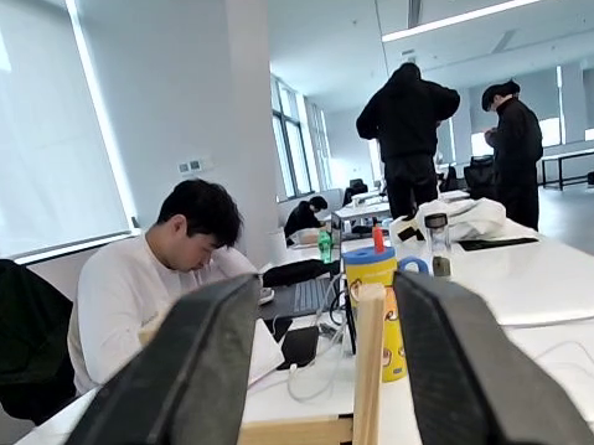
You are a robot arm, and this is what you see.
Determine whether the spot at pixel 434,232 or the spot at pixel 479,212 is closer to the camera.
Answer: The spot at pixel 434,232 and the spot at pixel 479,212 differ in depth, and the closer of them is the spot at pixel 434,232.
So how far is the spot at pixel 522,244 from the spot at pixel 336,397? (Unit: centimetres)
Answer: From the spot at pixel 522,244 to the spot at pixel 336,397 it is 97.4 centimetres.
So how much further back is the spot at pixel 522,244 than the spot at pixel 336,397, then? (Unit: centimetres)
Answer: Relative to the camera, the spot at pixel 522,244 is deeper than the spot at pixel 336,397 by 66.4 centimetres.
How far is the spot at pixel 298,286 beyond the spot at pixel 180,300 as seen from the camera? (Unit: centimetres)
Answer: The camera's distance to the spot at pixel 298,286 is greater than its distance to the spot at pixel 180,300 by 116.8 centimetres.
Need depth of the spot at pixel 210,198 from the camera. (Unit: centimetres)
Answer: Seen from the camera, the spot at pixel 210,198 lies at a depth of 109.6 centimetres.
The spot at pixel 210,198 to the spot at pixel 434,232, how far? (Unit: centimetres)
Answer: A string stretched from the spot at pixel 210,198 to the spot at pixel 434,232 would measure 63.7 centimetres.
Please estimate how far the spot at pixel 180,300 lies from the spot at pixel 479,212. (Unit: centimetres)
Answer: The spot at pixel 180,300 and the spot at pixel 479,212 sit about 145.8 centimetres from each other.
